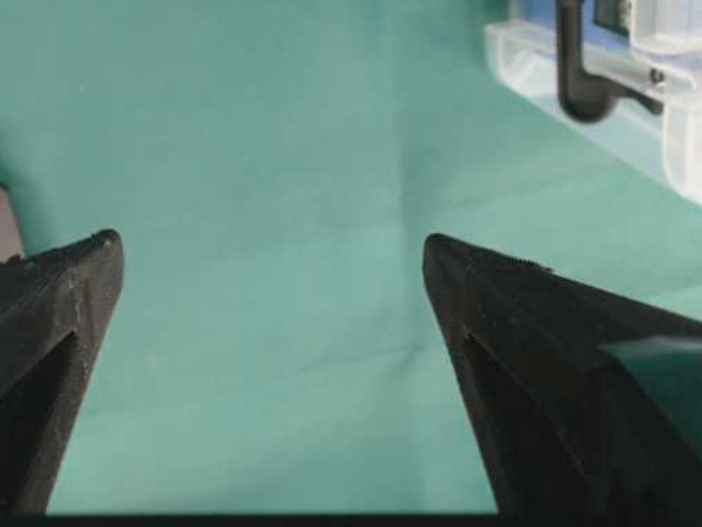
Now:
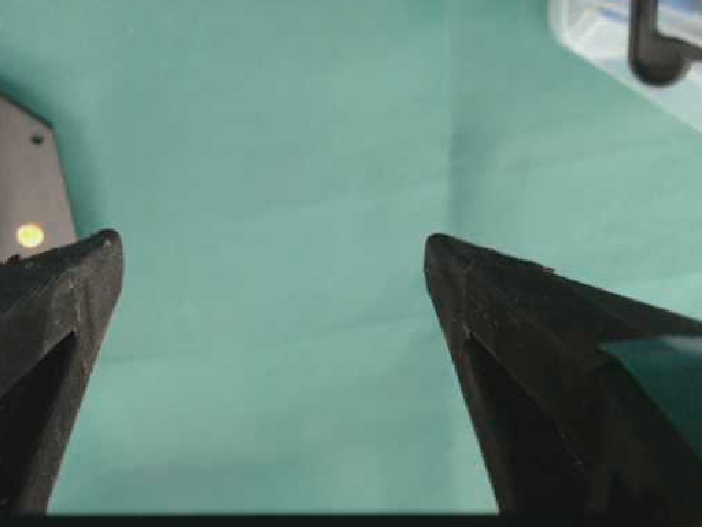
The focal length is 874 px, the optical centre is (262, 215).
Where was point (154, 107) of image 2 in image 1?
[108, 163]
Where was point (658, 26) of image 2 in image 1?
[584, 65]
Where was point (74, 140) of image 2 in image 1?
[31, 200]
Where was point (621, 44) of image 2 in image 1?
[552, 82]
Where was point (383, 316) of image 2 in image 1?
[345, 354]
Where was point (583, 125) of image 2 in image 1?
[526, 158]
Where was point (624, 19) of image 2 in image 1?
[553, 59]
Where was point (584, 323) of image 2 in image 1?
on the gripper
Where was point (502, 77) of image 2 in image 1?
[445, 116]
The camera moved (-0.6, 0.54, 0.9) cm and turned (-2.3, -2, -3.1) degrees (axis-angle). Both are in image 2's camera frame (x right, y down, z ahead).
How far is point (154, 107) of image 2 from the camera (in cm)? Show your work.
Same point in image 1: (108, 163)
Lens distortion: small
With the camera's turn undone = (108, 163) rotated by (2.3, 2, 3.1) degrees = (143, 121)
Shift in y = 121 - 107 = 14 px
Pixels from centre = 121 - 215 = -94 px
Depth = (focal length * move down - pixels from centre * move ahead) / shift = (874 * 0.54 - (-94) * 0.9) / 14 = (471.96 - (-84.6)) / 14 = 556.56 / 14 = 39.8 cm
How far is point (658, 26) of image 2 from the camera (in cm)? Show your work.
Same point in image 1: (584, 65)
Lens distortion: small
With the camera's turn undone = (584, 65) rotated by (2.3, 2, 3.1) degrees = (630, 45)
Shift in x = 630 - 658 = -28 px
Pixels from centre = 630 - 262 = 368 px
Depth = (focal length * move right - pixels from centre * move ahead) / shift = (874 * (-0.6) - 368 * 0.9) / (-28) = (-524.4 - 331.2) / (-28) = -855.6 / (-28) = 30.6 cm
